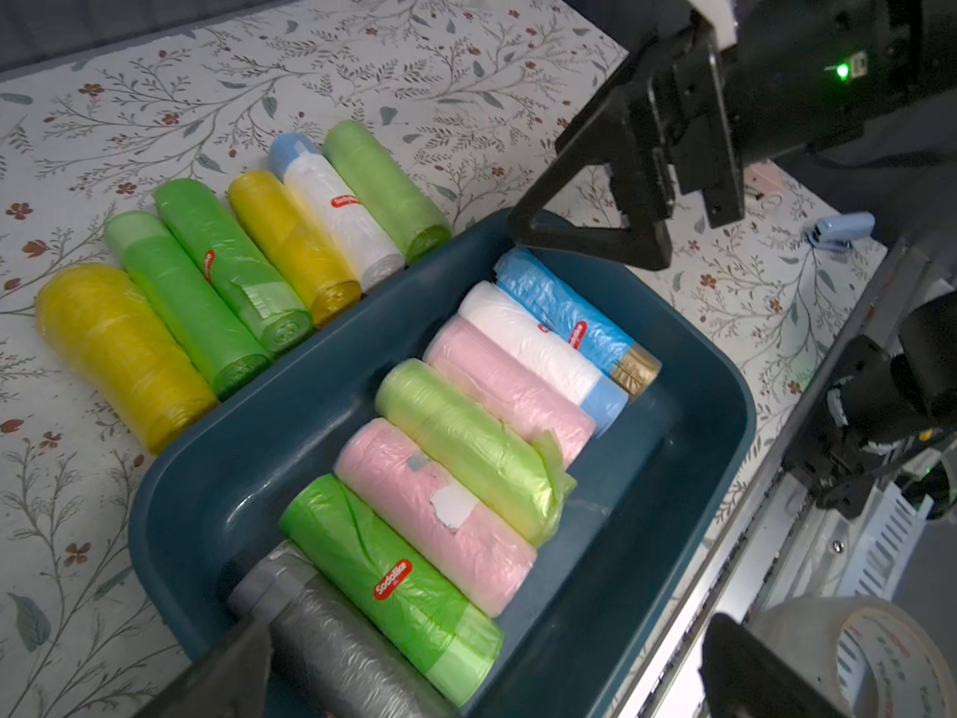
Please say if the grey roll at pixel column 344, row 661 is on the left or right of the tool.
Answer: left
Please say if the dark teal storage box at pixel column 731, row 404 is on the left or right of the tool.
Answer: right
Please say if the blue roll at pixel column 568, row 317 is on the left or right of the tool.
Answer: right
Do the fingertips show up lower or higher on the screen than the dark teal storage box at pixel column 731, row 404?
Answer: lower
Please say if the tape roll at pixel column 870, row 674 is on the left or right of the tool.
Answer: right
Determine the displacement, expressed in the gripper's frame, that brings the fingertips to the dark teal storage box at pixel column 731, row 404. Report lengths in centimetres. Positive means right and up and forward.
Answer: (19, -7, 22)
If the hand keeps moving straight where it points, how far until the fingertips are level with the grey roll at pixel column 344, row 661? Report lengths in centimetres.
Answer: 8
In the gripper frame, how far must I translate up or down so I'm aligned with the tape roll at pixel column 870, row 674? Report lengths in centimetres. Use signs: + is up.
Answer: -23
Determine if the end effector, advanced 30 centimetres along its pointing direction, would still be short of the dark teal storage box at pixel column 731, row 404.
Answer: nope
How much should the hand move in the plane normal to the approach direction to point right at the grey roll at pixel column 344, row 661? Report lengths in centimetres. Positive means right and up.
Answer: (-7, -13)
